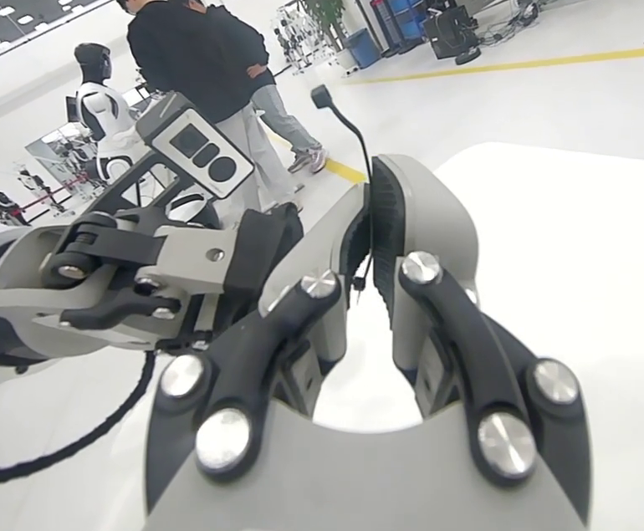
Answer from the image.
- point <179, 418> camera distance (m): 0.08
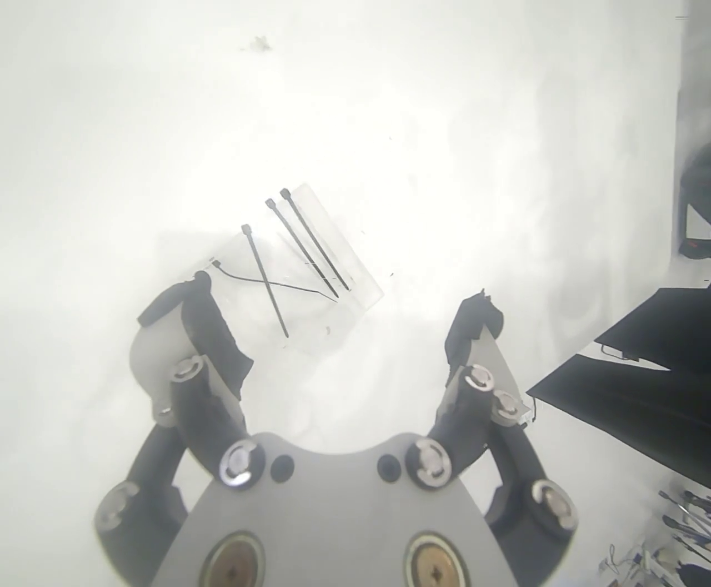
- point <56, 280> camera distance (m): 0.15
